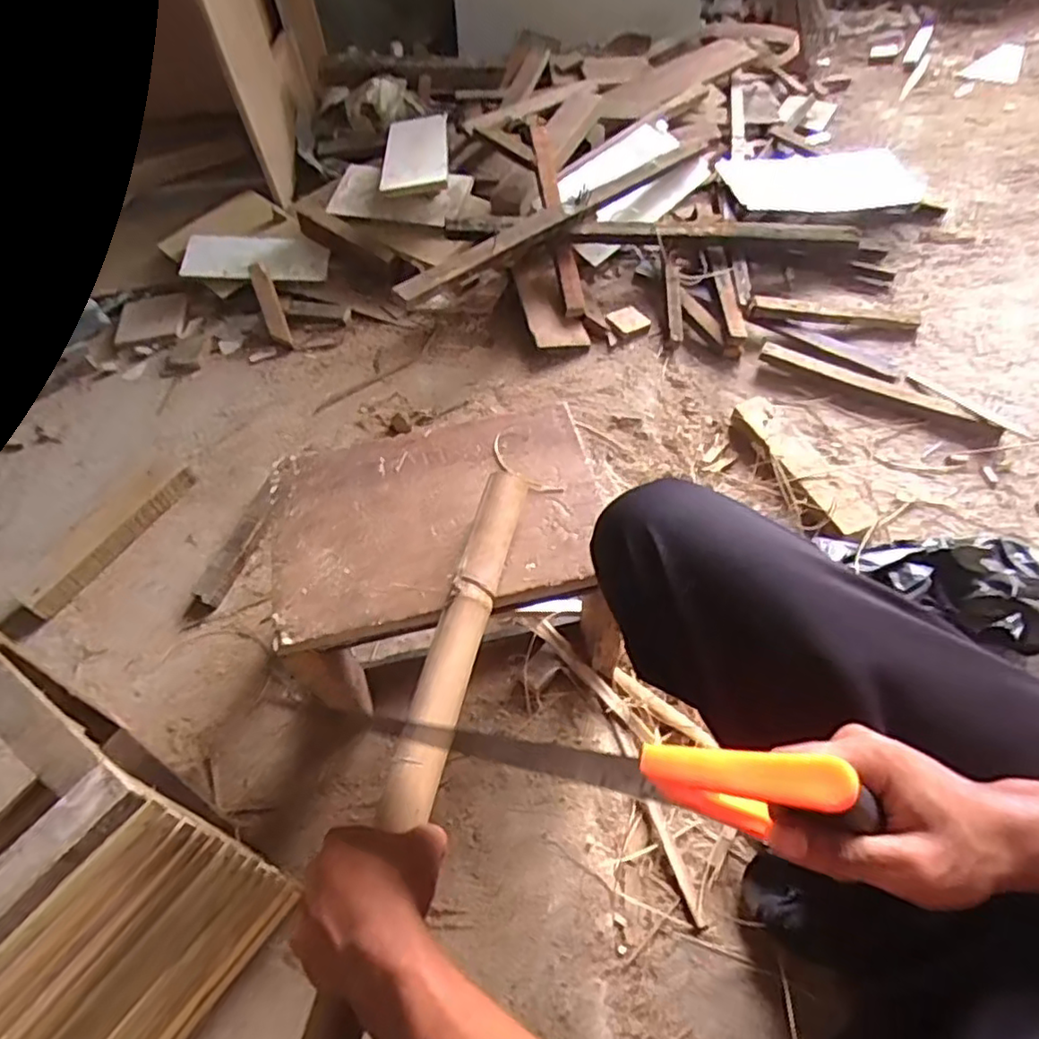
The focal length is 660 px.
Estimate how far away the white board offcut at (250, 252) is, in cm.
122.3
